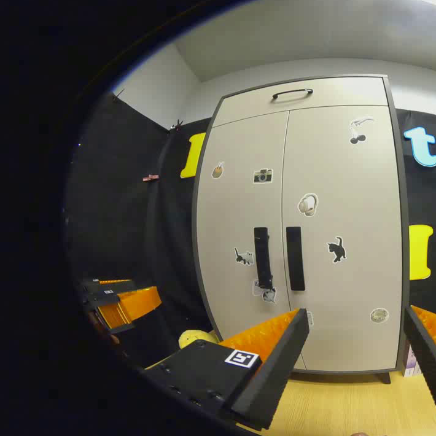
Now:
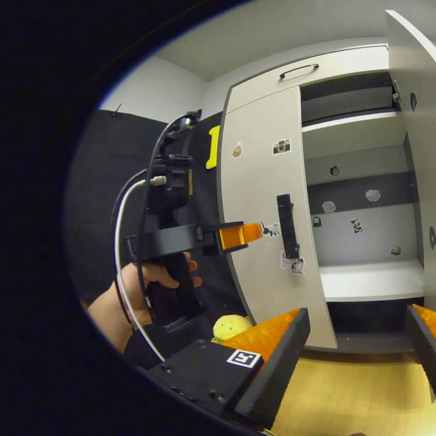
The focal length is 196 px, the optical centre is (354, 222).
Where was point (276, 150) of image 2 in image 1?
[257, 178]
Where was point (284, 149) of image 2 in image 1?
[265, 179]
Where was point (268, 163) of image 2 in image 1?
[247, 191]
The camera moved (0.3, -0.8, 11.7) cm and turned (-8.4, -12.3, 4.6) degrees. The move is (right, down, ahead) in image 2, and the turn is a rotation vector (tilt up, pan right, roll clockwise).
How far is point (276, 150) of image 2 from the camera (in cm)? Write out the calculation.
In image 1: (257, 178)
Lens distortion: too large to triangulate
Depth ≈ 30.9 cm
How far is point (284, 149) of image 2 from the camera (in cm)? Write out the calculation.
In image 1: (265, 179)
Lens distortion: too large to triangulate
Depth ≈ 30.6 cm
